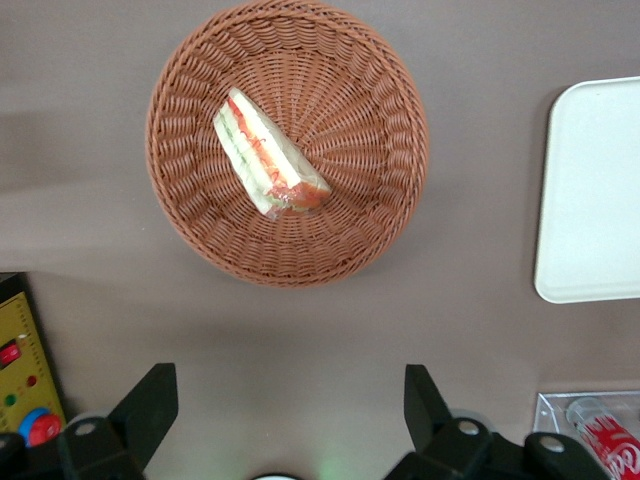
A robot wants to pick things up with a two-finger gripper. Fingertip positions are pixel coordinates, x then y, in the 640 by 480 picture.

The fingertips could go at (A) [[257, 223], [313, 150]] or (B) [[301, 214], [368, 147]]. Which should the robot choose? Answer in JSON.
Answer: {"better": "A", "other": "slips"}

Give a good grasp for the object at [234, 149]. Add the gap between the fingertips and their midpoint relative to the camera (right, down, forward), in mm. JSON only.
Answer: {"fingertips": [[243, 213], [317, 156]], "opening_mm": 89, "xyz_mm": [-40, -55, 360]}

